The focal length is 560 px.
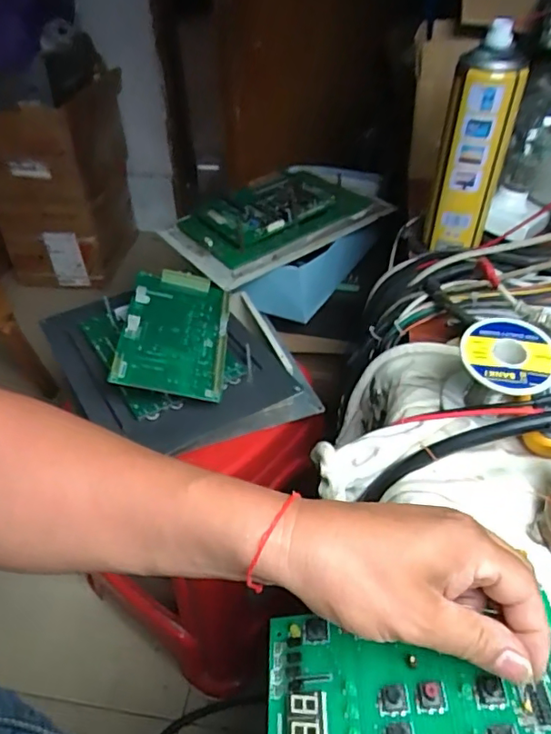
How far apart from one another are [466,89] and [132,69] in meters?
1.219

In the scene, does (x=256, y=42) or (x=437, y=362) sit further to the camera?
(x=256, y=42)

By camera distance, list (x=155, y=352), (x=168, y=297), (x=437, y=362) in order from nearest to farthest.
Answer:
(x=437, y=362) < (x=155, y=352) < (x=168, y=297)

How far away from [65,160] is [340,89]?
0.712 m

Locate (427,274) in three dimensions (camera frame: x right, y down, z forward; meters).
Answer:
(0.156, -0.094, 0.573)

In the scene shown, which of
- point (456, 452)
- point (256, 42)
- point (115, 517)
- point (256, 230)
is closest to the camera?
point (115, 517)

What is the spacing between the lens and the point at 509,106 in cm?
52.5

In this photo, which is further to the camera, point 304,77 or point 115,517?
point 304,77

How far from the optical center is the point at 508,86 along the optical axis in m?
0.511

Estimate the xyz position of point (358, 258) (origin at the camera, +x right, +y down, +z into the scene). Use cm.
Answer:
(12.9, -16.7, 86.7)

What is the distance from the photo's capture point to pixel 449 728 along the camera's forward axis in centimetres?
26.8

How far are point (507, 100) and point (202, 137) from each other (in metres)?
1.213

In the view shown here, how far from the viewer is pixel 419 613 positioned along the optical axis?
24.2cm

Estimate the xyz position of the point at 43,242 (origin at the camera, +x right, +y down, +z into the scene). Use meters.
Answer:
(-0.647, -0.347, 1.564)

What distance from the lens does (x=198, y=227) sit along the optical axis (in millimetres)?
844

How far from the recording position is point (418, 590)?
242 mm

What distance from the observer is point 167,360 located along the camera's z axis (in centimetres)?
62.0

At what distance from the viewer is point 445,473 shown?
383 mm

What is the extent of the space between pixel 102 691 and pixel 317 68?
116.9 cm

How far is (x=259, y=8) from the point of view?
0.989 metres

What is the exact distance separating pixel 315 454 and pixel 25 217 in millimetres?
1391

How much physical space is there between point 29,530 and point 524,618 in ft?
0.824

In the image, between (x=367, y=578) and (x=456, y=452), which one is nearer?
(x=367, y=578)
